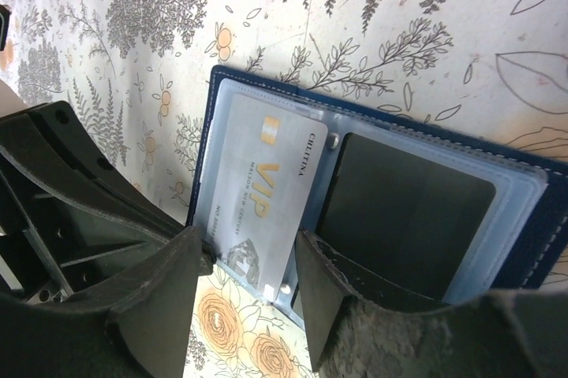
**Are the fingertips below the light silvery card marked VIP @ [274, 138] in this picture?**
Yes.

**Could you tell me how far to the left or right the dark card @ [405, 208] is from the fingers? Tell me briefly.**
Something like 2.1 inches to the right.

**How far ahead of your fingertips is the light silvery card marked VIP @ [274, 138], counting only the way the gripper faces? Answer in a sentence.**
I'd say 1.2 inches.

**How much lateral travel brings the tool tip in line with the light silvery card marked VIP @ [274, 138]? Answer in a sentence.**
That's 0.5 inches to the right.

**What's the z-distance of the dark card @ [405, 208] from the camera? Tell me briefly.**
About 4.5 inches.

